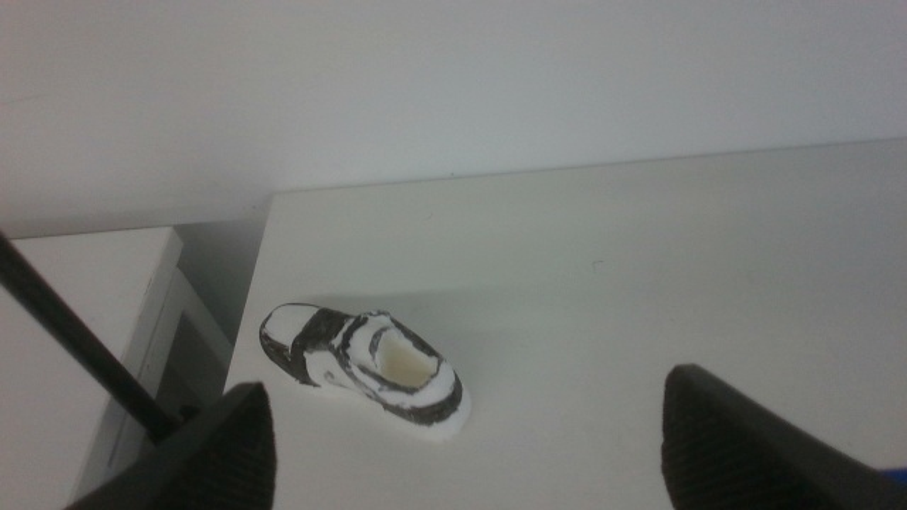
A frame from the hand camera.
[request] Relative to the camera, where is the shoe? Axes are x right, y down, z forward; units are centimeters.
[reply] [-5.7, 6.5, 39.1]
